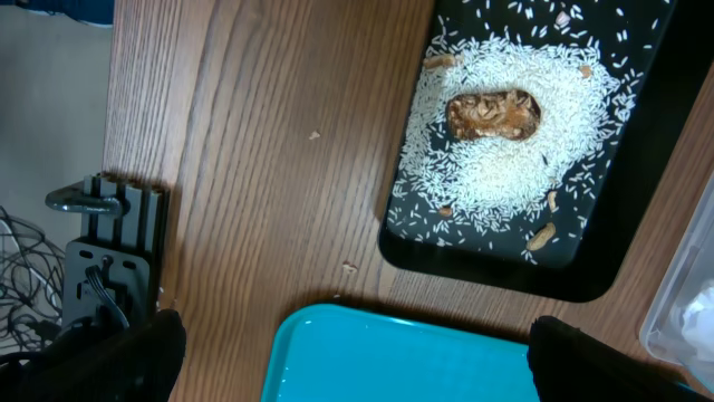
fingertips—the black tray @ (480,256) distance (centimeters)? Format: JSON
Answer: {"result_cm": 24.0}
